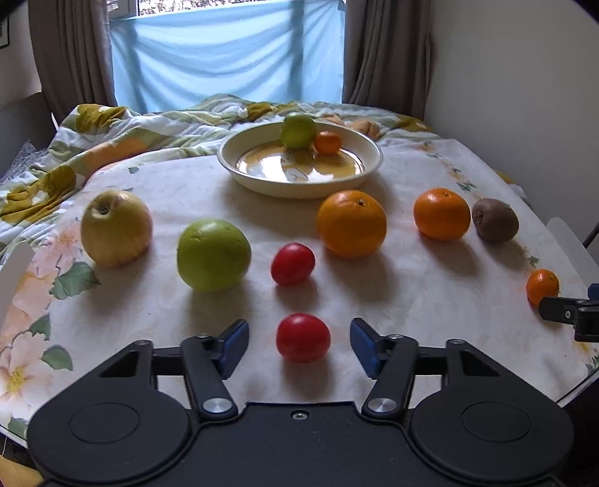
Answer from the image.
The yellow apple seen at column 116, row 227 and the cream dish seen at column 300, row 187 differ in depth, and the closer of them is the yellow apple.
In camera coordinates, the pale floral cloth seen at column 150, row 318 has a depth of 18.1 cm.
Out of the kiwi seen at column 495, row 219 and the green apple seen at column 213, row 256, closest to the camera is the green apple.
The actual distance between the spot at pixel column 267, row 286 and the spot at pixel column 373, row 404 is close to 15.1 cm.
Measured from the camera, the farther of the spot at pixel column 404, row 360 and the desk seen at column 412, row 300 is the desk seen at column 412, row 300.
From the lens, the spot at pixel column 356, row 457 is about 4.6 cm away.
Seen from the camera, the spot at pixel column 373, row 404 lies at a depth of 6.2 cm.
